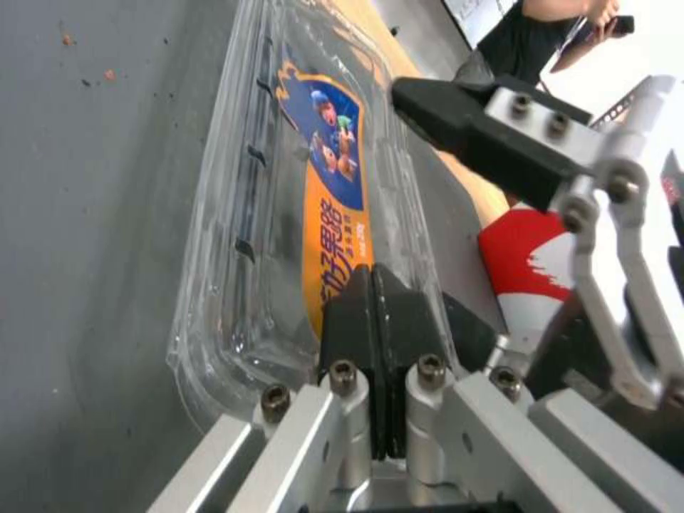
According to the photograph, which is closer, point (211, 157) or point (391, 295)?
point (391, 295)

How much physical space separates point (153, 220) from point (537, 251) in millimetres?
361

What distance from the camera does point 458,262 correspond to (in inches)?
13.85

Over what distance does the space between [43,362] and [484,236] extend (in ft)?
1.378

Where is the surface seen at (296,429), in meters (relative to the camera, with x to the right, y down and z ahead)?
(-0.010, 0.028, 0.077)

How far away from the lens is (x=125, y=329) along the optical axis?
0.100 m

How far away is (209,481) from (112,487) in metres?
0.032

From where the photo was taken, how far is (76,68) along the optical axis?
0.122 metres

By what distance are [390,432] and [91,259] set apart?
0.315 feet

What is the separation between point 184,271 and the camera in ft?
0.405

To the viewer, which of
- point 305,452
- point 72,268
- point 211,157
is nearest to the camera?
point 305,452

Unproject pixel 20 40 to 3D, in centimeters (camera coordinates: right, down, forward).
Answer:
(-10.4, -5.4, 11.1)

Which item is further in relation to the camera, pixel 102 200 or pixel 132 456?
pixel 102 200

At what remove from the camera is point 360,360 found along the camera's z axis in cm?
10.2

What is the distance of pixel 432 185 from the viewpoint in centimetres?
39.2

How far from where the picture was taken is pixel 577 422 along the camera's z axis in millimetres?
75

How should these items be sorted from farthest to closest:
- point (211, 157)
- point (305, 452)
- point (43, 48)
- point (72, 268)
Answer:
point (211, 157), point (43, 48), point (72, 268), point (305, 452)

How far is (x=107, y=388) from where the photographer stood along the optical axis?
0.298 feet

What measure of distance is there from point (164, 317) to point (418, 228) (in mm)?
235

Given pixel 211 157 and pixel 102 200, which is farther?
pixel 211 157

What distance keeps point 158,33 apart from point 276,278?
10.4 cm

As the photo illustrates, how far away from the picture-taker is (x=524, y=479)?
64 millimetres

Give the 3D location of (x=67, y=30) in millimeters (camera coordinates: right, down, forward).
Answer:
(-101, -64, 126)
